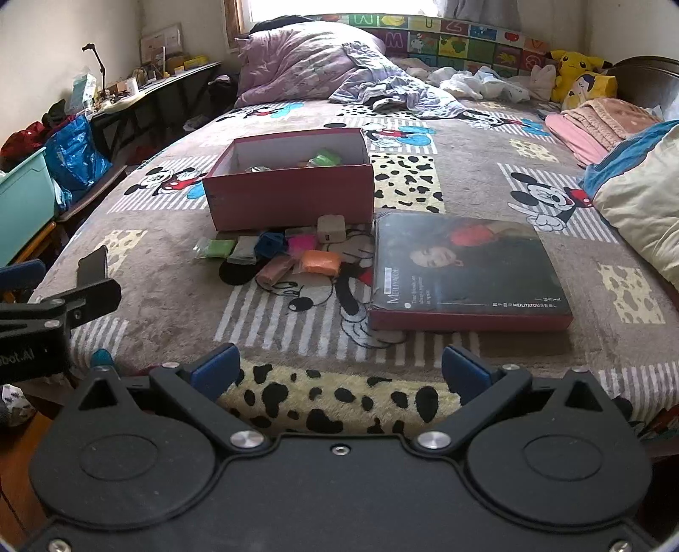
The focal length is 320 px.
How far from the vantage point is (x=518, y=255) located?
420 mm

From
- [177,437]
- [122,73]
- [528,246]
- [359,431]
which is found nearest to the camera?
[177,437]

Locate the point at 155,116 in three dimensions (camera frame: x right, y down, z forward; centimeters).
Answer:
(-139.4, -118.5, 185.4)

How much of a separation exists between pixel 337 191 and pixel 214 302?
0.252 m

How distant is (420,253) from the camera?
432 mm

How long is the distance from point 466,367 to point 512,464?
61mm

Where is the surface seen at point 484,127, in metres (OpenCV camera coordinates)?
(0.493, -0.506, 0.926)

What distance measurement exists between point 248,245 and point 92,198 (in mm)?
1105

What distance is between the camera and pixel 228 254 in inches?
19.08

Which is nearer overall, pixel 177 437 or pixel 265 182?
pixel 177 437

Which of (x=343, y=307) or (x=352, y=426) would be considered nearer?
(x=352, y=426)

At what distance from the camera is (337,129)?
605 millimetres

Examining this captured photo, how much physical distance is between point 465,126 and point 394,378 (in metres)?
0.918

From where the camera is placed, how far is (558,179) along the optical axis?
2.154ft

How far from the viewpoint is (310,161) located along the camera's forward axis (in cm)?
58.8

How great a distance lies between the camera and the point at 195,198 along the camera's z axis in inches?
25.47

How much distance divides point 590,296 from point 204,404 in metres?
0.540

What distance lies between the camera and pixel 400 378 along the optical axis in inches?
13.38

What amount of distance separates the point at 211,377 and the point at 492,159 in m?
0.837

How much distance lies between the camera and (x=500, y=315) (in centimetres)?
34.9

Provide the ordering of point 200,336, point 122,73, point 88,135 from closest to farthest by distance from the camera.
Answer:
point 200,336 < point 88,135 < point 122,73

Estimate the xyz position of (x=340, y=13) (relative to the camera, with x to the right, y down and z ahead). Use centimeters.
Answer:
(-0.7, -148.1, 134.2)
